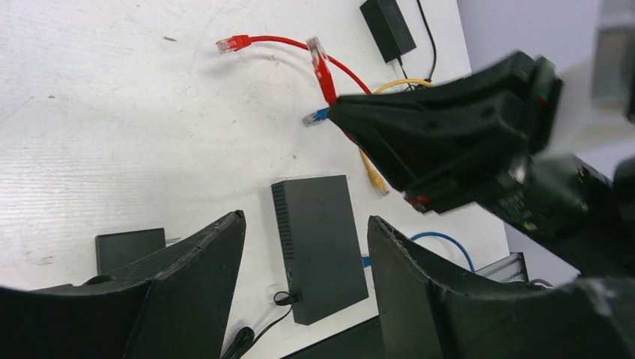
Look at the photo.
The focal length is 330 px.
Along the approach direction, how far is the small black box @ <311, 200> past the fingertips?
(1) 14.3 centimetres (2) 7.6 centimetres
(1)

